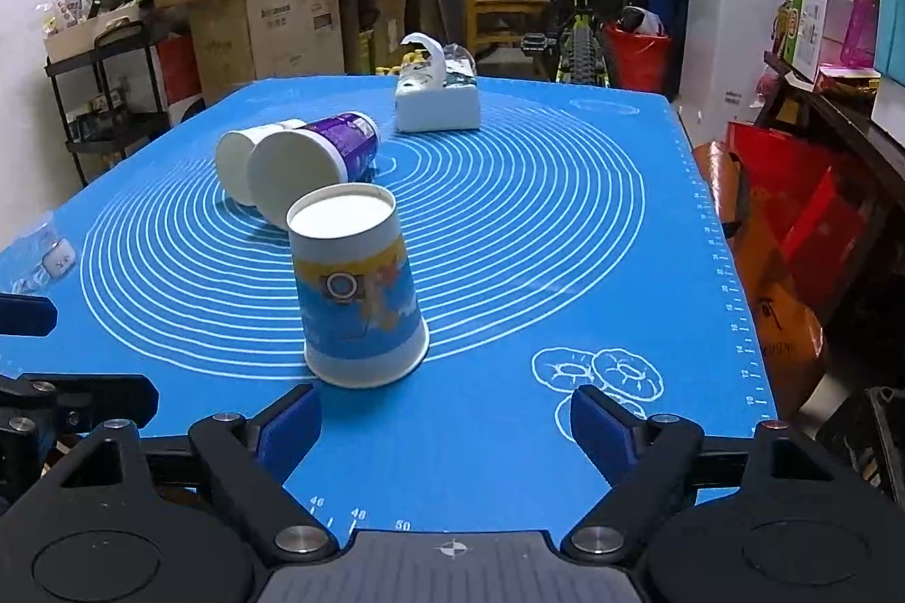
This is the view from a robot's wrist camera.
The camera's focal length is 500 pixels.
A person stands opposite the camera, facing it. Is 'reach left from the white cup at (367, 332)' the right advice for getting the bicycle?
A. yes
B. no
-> A. yes
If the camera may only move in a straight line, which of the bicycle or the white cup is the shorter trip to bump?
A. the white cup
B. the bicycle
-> A. the white cup
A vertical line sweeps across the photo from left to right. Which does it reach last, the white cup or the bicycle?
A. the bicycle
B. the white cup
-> A. the bicycle
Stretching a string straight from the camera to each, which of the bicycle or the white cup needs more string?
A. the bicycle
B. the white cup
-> A. the bicycle
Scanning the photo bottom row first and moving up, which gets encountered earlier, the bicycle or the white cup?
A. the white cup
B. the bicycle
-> A. the white cup
